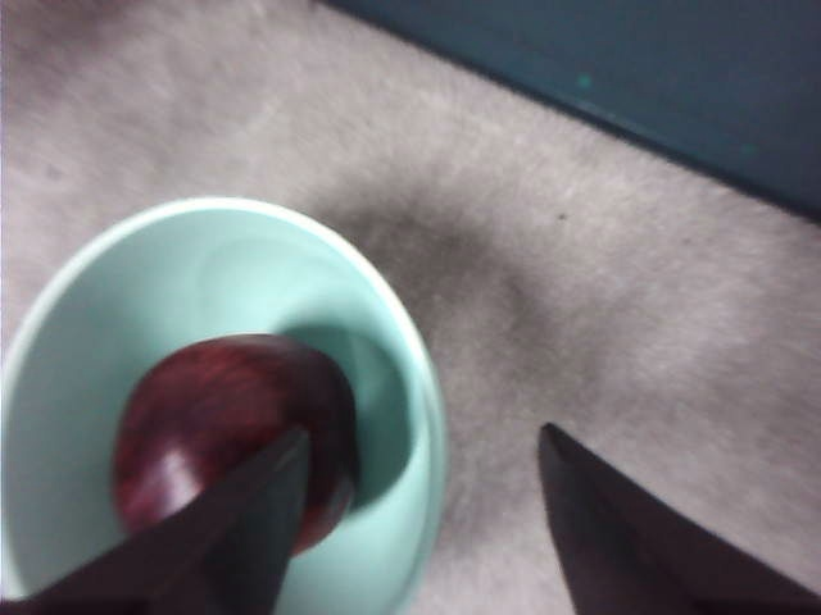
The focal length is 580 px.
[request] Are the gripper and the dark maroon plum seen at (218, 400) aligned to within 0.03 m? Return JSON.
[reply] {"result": false}
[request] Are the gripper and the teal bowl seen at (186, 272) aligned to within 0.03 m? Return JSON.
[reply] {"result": false}
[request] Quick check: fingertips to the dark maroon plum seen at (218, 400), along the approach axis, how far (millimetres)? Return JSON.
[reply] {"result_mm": 13}
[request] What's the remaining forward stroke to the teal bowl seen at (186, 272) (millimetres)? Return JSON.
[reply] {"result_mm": 52}
